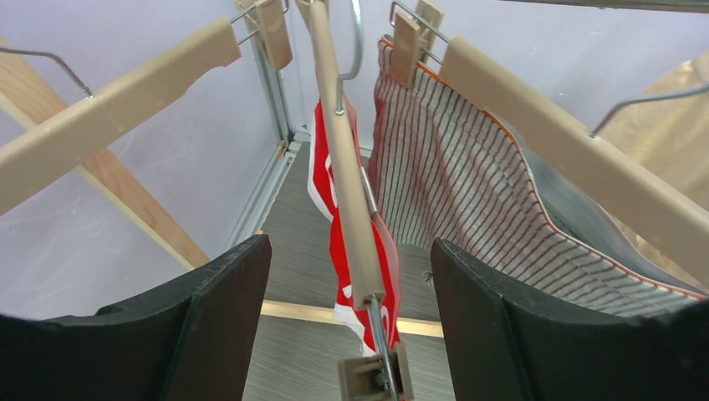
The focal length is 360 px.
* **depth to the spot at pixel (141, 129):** 0.43 metres
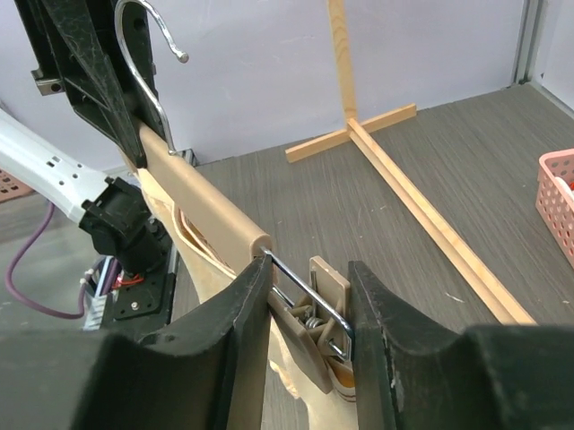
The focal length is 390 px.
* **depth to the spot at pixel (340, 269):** 0.54 metres
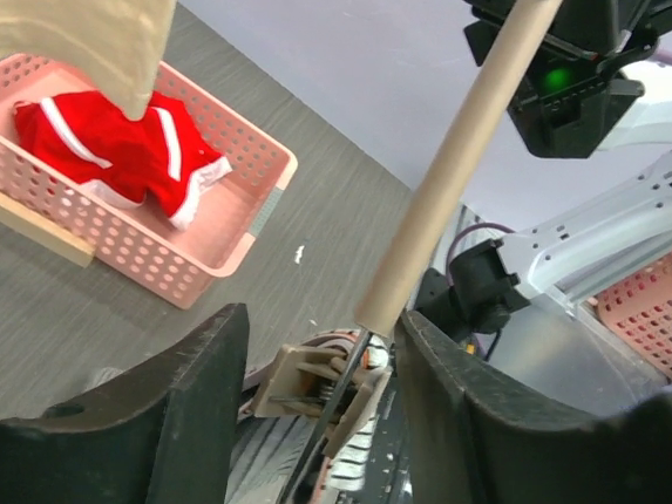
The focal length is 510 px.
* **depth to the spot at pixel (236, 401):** 0.13 metres
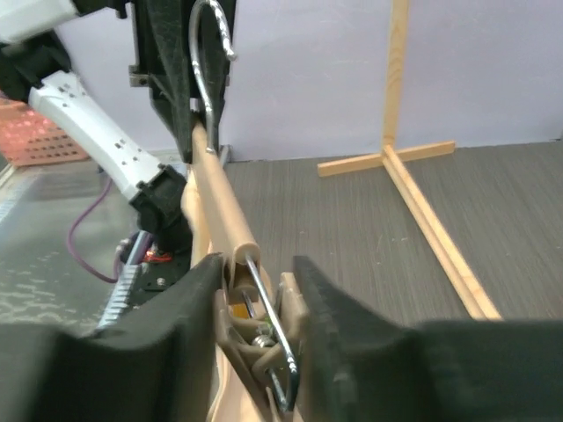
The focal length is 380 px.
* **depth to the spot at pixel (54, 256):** 0.68 metres
